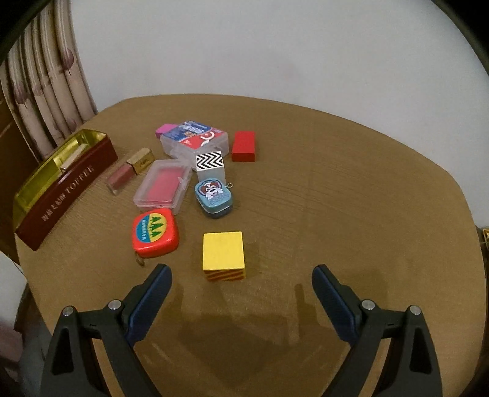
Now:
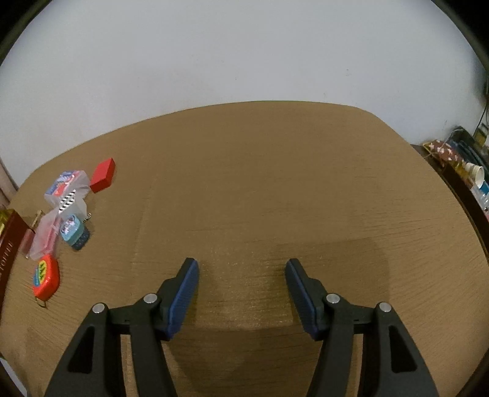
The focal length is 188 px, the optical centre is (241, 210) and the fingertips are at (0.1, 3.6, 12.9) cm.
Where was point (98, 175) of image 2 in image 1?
[243, 146]
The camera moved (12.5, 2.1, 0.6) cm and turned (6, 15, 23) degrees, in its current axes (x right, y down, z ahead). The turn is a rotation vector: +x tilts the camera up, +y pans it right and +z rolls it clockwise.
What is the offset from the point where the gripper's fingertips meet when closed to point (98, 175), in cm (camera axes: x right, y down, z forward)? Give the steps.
Same point in image 1: (243, 146)
Lens distortion: too large to triangulate
Depth ≈ 20.7 cm
Right of the camera ≈ -20.3 cm
Down from the camera ≈ -5.0 cm
From the fingertips = (right, down, depth) − fingertips = (-20.3, -5.0, 20.7) − (0.1, 3.6, 12.9) = (-20.4, -8.6, 7.8) cm
Between the fingers? no
